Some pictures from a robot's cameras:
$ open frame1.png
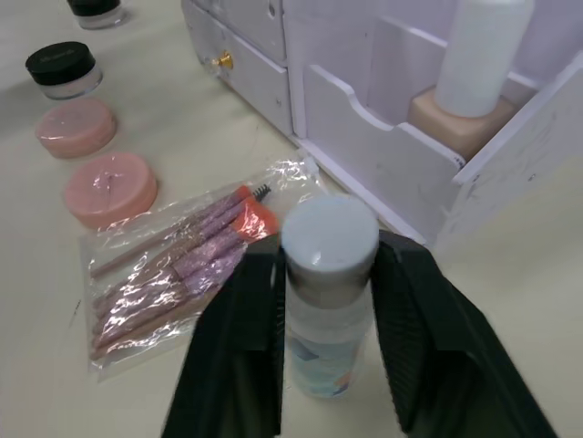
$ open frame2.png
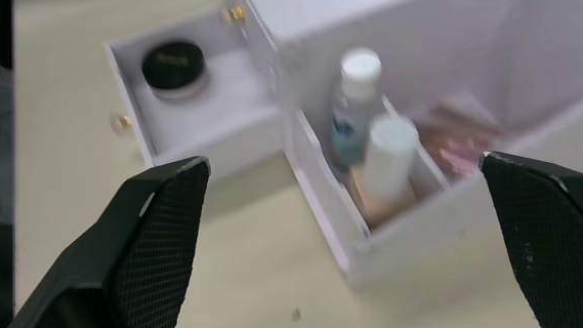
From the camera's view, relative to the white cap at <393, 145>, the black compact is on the left.
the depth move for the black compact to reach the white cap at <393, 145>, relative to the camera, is closer
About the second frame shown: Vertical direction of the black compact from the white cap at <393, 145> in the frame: up
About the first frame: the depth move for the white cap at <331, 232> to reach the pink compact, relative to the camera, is farther
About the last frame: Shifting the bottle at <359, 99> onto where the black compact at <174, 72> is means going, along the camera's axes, 137 millimeters left, 31 millimeters up and 93 millimeters forward.
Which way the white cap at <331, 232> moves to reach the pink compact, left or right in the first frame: left.
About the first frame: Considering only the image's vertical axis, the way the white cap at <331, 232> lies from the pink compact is down.
